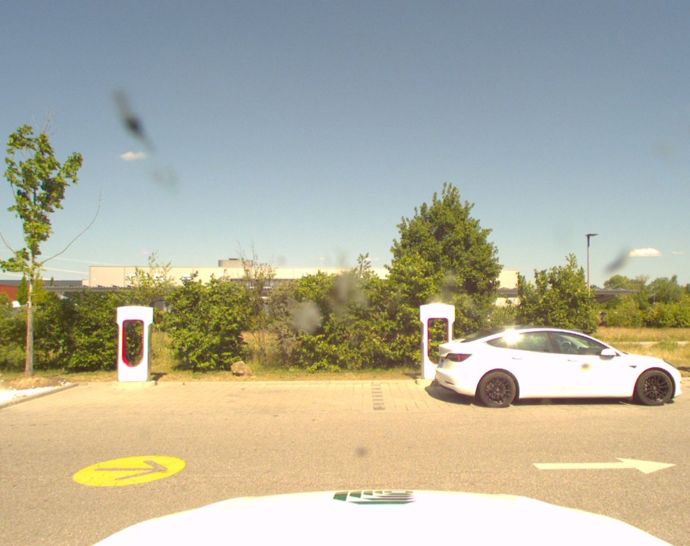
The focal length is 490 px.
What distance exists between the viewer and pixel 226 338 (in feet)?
44.2

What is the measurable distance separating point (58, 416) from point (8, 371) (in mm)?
7907

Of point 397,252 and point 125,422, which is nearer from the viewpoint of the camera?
point 125,422

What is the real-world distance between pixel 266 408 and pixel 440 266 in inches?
340

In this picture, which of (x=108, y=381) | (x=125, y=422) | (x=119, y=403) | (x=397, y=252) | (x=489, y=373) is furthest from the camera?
(x=397, y=252)

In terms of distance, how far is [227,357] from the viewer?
13.7 metres

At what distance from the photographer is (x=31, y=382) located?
37.1 ft

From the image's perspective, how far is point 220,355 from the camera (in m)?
13.7

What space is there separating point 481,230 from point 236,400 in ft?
36.3

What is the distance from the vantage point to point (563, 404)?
28.5 feet

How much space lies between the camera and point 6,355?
13.6 m

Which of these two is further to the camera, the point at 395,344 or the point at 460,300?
the point at 460,300

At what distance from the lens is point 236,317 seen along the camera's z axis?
534 inches

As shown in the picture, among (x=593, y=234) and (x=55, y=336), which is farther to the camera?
(x=593, y=234)

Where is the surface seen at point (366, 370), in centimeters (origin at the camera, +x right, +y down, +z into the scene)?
(63, 264, 1321)

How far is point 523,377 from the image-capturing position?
28.3 feet

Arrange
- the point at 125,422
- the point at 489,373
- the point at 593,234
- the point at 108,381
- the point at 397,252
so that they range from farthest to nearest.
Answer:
1. the point at 593,234
2. the point at 397,252
3. the point at 108,381
4. the point at 489,373
5. the point at 125,422

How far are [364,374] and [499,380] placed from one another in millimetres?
4417

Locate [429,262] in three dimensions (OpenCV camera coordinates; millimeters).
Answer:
(2802, -313, 15902)

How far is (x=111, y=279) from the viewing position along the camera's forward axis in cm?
7398

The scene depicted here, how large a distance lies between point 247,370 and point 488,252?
28.1 ft

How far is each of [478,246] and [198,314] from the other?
9045 mm

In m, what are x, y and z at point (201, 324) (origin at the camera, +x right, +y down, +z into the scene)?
(-3.98, 1.44, 13.85)
